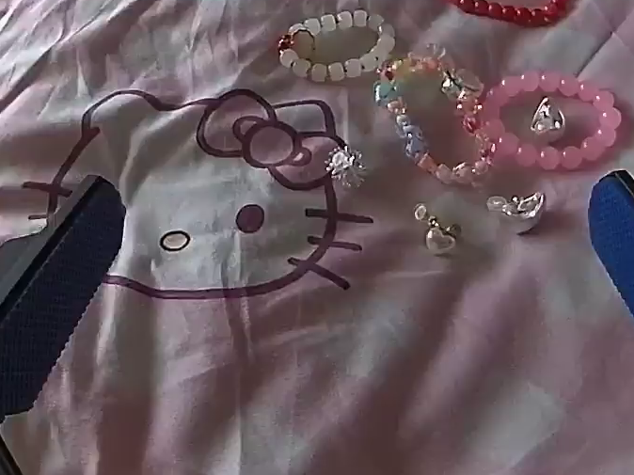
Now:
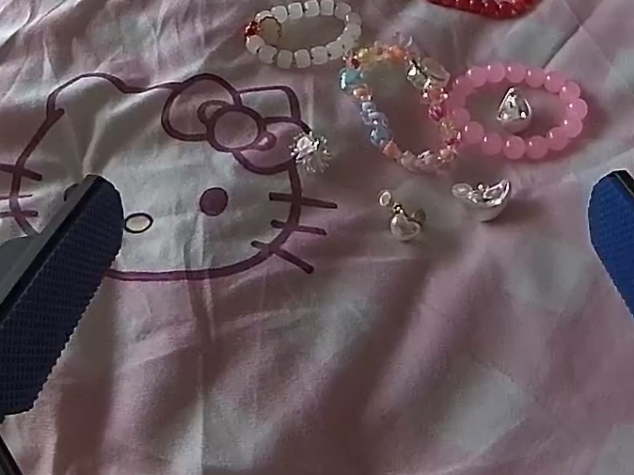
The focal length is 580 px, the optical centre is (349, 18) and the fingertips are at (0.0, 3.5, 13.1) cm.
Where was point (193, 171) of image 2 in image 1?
[229, 188]
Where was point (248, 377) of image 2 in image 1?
[285, 393]
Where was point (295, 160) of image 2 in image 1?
[331, 176]
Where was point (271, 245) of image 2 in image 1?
[307, 261]
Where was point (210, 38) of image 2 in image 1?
[243, 52]
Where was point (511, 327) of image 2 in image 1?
[545, 340]
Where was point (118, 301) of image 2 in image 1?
[156, 319]
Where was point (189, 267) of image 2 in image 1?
[227, 285]
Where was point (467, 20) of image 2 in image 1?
[500, 28]
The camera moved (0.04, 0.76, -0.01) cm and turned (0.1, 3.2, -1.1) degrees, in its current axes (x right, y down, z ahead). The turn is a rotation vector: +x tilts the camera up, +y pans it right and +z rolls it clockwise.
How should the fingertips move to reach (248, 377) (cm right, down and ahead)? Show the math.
Match in image 1: (285, 393)
Lens distortion: too large to triangulate
Estimated depth ≈ 18.3 cm
Right of the camera ≈ -3.7 cm
Down from the camera ≈ 13.3 cm
From the fingertips = (right, down, depth) - fingertips = (-3.7, 13.3, 18.3) - (0.0, 3.5, 13.1) = (-3.7, 9.8, 5.2) cm
Would closing now pinch that exact spot? no
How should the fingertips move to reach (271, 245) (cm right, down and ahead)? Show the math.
Match in image 1: (307, 261)
Lens distortion: too large to triangulate
Estimated depth ≈ 23.3 cm
Right of the camera ≈ -3.3 cm
Down from the camera ≈ 9.7 cm
From the fingertips = (right, down, depth) - fingertips = (-3.3, 9.7, 23.3) - (0.0, 3.5, 13.1) = (-3.3, 6.2, 10.2) cm
Would closing now pinch that exact spot? no
